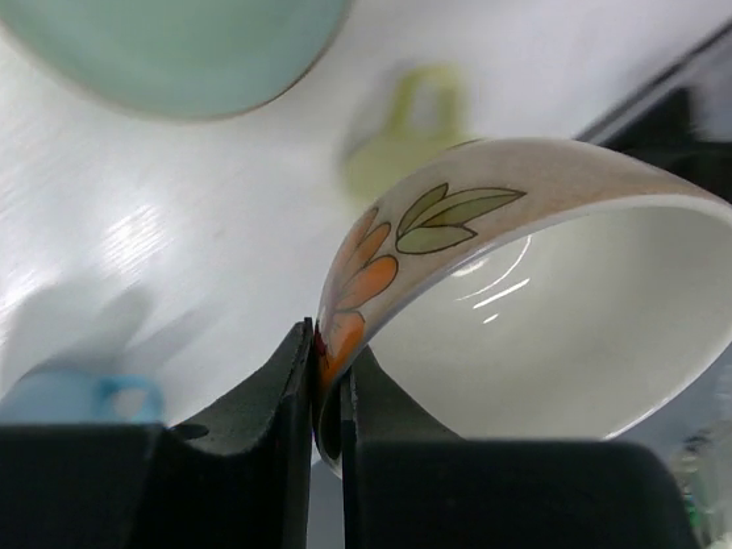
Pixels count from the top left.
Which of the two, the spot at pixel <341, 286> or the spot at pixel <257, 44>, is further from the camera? The spot at pixel <257, 44>
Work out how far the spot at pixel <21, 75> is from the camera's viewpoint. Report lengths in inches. Approx. 10.4 inches
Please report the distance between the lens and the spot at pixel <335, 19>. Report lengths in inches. Approx. 12.6 inches
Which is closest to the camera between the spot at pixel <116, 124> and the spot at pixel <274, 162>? The spot at pixel <116, 124>
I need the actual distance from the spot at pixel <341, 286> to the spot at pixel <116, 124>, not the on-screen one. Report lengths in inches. Approx. 9.4 inches
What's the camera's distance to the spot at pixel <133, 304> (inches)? Approx. 13.1 inches
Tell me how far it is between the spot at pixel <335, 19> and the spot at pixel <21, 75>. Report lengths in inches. Approx. 7.1 inches
